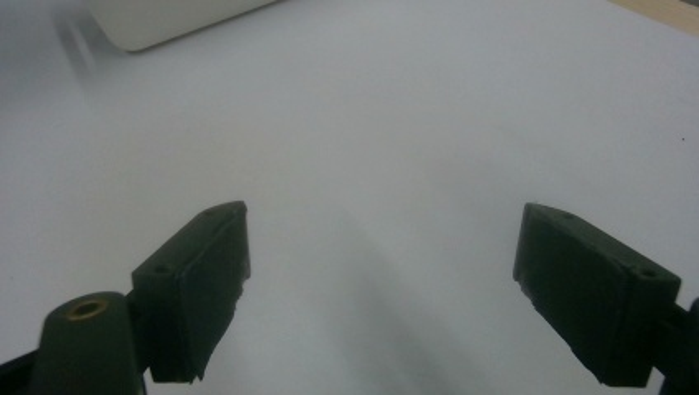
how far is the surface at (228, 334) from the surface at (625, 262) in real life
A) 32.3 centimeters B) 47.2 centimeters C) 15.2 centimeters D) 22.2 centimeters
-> C) 15.2 centimeters
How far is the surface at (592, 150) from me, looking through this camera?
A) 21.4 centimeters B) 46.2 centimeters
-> A) 21.4 centimeters
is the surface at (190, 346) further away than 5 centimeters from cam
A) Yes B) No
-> A) Yes
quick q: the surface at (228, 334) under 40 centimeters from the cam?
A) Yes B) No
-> A) Yes
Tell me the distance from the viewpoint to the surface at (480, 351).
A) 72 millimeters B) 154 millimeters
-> B) 154 millimeters
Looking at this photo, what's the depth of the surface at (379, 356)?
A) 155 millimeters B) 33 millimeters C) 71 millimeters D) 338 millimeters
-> A) 155 millimeters
